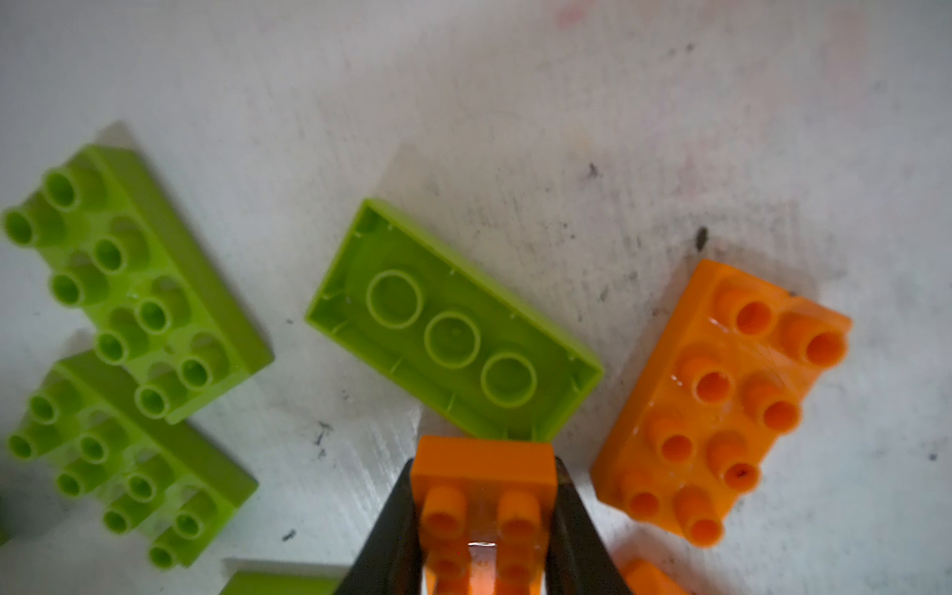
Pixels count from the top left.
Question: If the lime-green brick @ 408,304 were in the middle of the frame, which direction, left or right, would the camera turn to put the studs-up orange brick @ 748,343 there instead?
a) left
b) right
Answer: b

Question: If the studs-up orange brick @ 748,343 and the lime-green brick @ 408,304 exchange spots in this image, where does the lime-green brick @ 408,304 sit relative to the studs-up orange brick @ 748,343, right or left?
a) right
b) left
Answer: a

